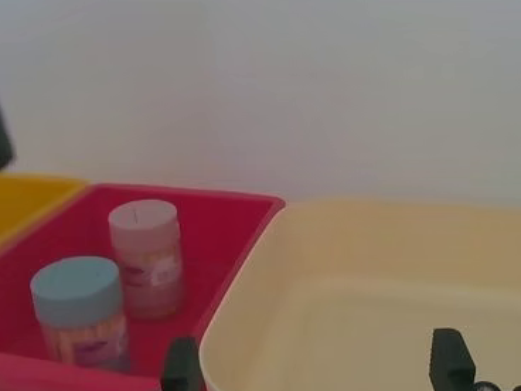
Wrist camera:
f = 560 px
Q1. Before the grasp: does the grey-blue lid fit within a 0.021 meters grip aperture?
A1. no

